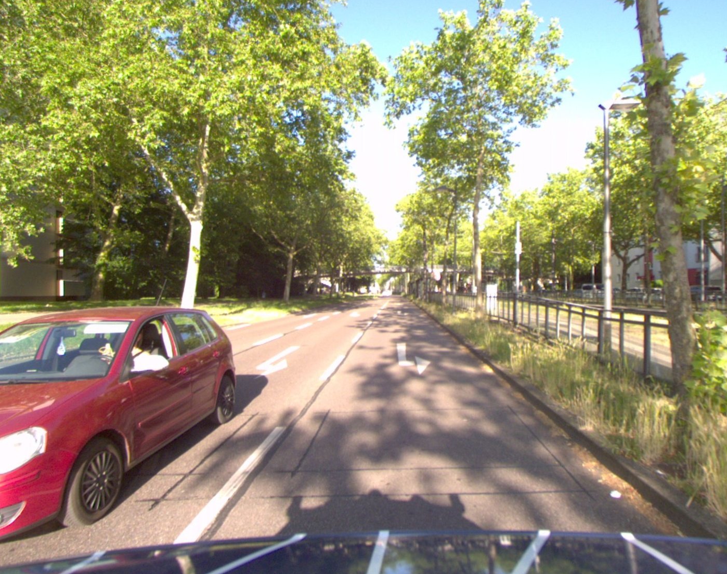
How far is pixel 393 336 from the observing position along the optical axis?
54.1 ft

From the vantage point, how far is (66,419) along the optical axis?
329 centimetres

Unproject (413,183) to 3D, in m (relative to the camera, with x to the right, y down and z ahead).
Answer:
(2.89, -5.95, 27.33)

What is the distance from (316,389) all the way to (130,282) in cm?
3336

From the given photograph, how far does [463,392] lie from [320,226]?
38360 millimetres

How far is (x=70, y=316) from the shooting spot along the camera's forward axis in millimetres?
20922

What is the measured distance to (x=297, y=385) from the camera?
8.74m

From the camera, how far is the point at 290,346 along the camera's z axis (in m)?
14.8

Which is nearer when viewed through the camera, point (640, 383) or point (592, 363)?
point (640, 383)

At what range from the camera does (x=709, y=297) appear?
2102cm

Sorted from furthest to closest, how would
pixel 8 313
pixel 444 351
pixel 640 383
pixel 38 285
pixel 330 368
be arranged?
pixel 38 285 → pixel 8 313 → pixel 444 351 → pixel 330 368 → pixel 640 383

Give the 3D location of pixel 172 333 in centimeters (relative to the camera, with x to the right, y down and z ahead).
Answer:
(-200, 49, 504)

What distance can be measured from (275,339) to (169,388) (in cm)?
1265

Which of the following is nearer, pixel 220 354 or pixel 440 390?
pixel 220 354

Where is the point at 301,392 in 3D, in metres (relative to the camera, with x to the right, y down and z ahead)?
(-1.04, 1.78, 7.99)

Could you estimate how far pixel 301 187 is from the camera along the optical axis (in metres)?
28.2

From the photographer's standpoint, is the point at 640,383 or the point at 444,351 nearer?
the point at 640,383

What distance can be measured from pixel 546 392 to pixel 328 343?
948 centimetres

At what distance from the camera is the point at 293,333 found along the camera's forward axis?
1936cm

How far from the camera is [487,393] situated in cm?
729

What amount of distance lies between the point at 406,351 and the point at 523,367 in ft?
17.5

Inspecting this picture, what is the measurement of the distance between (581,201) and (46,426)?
147 ft

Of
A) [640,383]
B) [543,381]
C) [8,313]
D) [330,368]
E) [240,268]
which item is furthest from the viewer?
[240,268]
